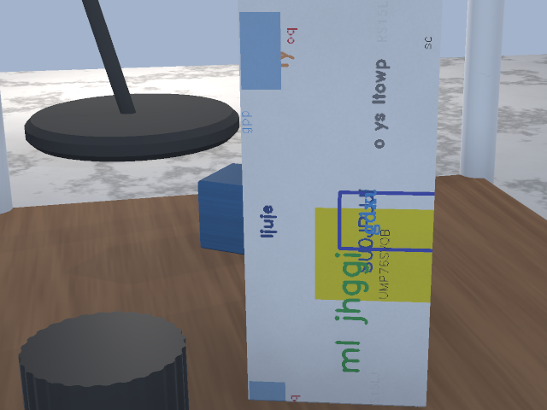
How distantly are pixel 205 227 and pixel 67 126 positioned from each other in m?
0.263

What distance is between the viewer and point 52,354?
0.287 m

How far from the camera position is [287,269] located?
0.295m

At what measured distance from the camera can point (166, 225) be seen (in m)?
0.484

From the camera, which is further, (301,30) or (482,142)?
(482,142)

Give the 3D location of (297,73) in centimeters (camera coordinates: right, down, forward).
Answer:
(0.7, -3.9, 27.5)

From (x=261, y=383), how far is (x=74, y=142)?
0.375m

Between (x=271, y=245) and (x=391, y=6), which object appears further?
(x=271, y=245)

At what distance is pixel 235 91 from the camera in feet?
2.885

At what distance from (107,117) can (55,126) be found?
0.043 metres

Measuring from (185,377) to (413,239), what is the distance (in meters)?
0.084

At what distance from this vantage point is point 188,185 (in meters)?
0.588

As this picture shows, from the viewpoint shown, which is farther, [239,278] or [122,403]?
[239,278]

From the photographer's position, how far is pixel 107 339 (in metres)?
0.296

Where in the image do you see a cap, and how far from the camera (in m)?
(106, 364), 0.280 m

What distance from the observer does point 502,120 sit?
74.6 centimetres

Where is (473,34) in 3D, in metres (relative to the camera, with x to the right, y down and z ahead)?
(0.115, -0.098, 0.534)

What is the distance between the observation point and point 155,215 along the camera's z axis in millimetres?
499
